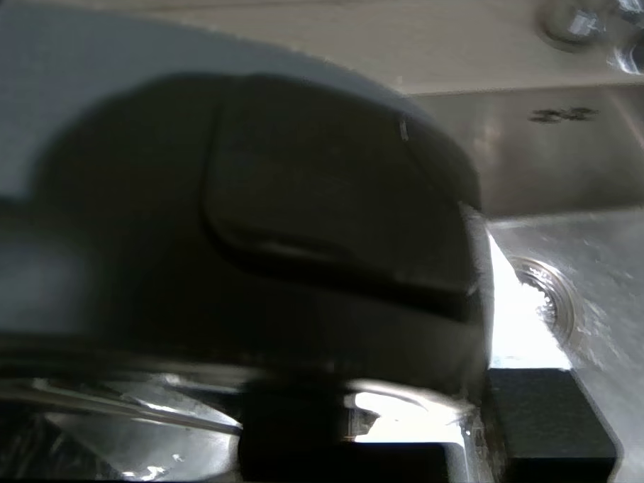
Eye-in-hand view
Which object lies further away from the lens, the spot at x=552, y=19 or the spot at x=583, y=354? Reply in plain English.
The spot at x=583, y=354 is deeper.
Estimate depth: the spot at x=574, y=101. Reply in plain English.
Roughly 35.4 centimetres.
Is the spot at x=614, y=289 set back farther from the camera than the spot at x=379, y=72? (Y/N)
Y
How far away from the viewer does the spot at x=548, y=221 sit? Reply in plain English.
Its depth is about 51.1 centimetres.
